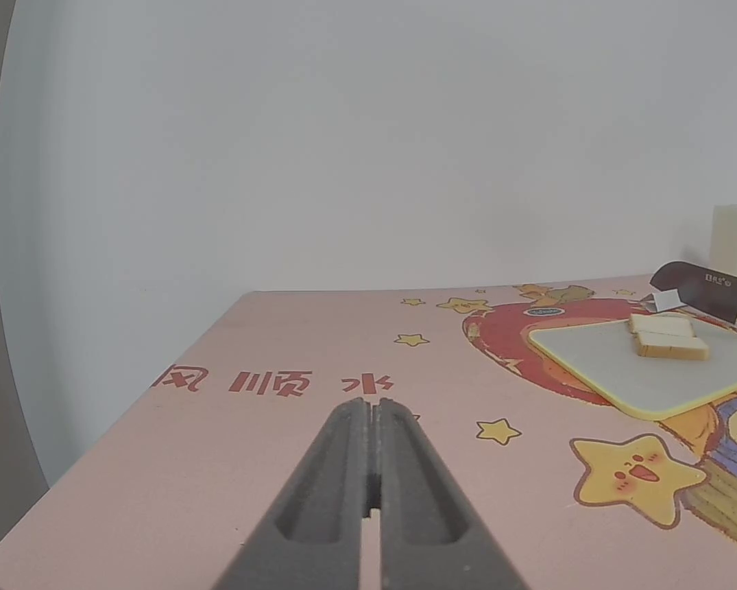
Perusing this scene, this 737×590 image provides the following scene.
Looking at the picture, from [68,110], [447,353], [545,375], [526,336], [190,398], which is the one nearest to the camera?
[190,398]

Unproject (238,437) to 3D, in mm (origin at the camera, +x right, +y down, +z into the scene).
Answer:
(-85, 96, 228)

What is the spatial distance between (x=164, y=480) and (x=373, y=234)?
49.8 cm

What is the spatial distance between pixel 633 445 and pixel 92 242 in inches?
31.20

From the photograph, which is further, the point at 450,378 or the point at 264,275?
the point at 264,275

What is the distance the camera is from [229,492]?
18.0cm

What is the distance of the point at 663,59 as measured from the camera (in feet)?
1.901

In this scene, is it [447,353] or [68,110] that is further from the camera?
[68,110]

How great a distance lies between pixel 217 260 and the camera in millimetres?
594

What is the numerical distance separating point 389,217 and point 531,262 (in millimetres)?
289

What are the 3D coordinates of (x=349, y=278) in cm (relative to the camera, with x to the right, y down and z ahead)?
(-3.2, -3.0, 62.6)

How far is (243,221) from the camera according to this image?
58.4 centimetres

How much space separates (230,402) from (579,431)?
0.252 metres

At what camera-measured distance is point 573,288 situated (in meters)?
0.613

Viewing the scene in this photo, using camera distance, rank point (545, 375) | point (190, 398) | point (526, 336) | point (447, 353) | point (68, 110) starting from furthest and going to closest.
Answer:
1. point (68, 110)
2. point (526, 336)
3. point (447, 353)
4. point (545, 375)
5. point (190, 398)

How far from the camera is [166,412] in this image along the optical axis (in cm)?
24.5

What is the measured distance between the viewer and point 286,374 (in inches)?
12.64

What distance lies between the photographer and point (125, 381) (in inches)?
24.74

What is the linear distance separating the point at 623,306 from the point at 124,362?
87.0cm

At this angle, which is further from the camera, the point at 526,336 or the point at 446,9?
the point at 446,9

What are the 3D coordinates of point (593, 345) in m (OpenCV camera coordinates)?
(0.241, 0.062, 0.356)

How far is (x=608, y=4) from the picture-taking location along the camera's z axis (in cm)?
53.6

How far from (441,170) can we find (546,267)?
0.283 meters
